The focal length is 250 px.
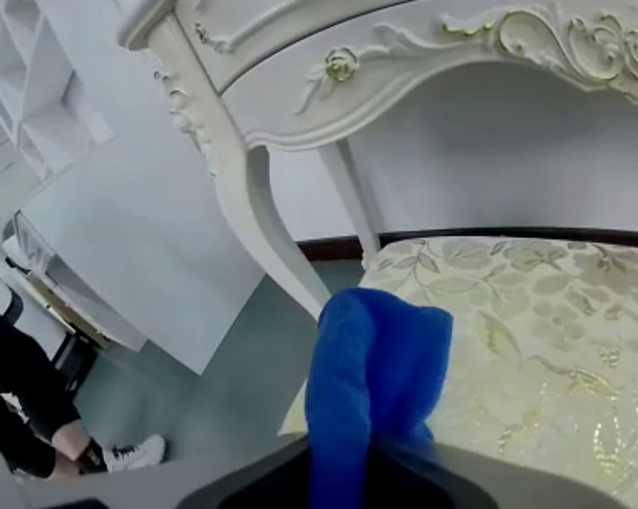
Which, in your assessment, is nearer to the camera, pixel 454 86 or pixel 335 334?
pixel 335 334

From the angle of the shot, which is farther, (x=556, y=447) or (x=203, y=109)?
(x=203, y=109)

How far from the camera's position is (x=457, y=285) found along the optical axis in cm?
14.6

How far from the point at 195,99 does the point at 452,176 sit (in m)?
0.59

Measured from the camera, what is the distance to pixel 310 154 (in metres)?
0.75

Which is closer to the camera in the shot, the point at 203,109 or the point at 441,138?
the point at 203,109

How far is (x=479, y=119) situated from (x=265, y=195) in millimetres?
514

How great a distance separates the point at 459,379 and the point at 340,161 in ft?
1.92

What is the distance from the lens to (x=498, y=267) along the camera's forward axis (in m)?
0.14

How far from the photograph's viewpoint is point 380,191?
73.2 cm

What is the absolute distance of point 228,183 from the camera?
33.7cm

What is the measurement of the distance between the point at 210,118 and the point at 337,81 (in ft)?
0.57

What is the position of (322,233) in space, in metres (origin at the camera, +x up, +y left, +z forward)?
(0.077, -0.012, 0.933)

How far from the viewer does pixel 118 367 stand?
112.2 cm

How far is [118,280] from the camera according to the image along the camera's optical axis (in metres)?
0.62

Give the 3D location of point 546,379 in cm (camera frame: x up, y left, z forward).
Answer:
(-5.2, -10.4, 7.9)

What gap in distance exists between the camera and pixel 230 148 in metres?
0.31

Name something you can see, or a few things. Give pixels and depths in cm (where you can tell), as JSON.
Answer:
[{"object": "blue cloth", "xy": [362, 409], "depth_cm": 8.3}, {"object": "ornate white dressing table", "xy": [504, 7]}, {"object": "cushioned seat", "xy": [605, 359]}]
